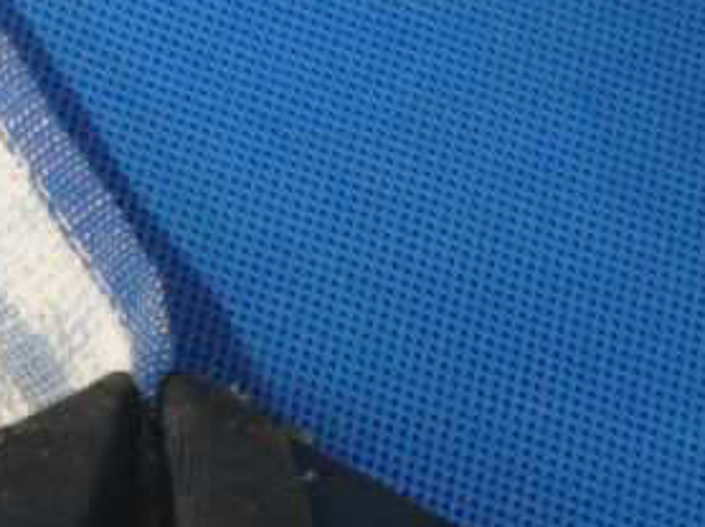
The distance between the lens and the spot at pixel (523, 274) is 0.17 m.
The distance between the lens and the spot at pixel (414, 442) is 0.17 m.
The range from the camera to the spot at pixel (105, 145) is 0.18 m.
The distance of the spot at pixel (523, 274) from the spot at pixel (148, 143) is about 0.04 m.
